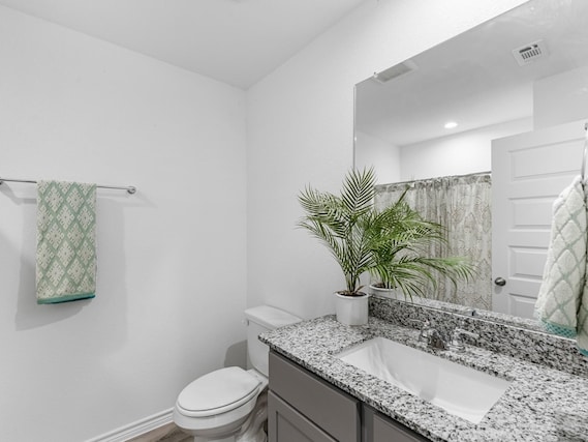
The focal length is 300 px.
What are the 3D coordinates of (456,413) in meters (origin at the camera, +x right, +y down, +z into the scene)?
(0.52, 0.62, 0.99)

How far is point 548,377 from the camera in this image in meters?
0.89

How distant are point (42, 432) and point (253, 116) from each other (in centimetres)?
231

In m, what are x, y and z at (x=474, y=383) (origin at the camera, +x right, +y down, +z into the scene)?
(0.56, 0.51, 0.96)

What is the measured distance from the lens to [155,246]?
77.0 inches

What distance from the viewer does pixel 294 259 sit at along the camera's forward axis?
1.94 m

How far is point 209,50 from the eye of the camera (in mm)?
1877

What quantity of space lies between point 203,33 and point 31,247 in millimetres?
1509

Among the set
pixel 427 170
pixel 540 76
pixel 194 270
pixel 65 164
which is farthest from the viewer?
pixel 194 270

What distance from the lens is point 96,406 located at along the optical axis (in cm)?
171

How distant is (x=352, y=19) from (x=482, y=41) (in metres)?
0.70

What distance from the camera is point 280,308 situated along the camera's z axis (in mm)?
2029

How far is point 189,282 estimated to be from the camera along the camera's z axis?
209 cm

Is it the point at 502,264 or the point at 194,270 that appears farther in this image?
the point at 194,270

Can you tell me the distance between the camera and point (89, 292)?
5.24 ft

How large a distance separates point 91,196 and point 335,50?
158cm

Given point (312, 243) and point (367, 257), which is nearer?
point (367, 257)

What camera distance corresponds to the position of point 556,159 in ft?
3.22

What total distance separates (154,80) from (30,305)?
151 cm

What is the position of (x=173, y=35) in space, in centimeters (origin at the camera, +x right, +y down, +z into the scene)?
(-71, -108, 173)

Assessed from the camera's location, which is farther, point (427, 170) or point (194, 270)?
point (194, 270)

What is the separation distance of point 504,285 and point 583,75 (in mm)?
702

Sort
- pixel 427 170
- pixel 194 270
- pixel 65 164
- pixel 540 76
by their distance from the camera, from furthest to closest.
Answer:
pixel 194 270
pixel 65 164
pixel 427 170
pixel 540 76
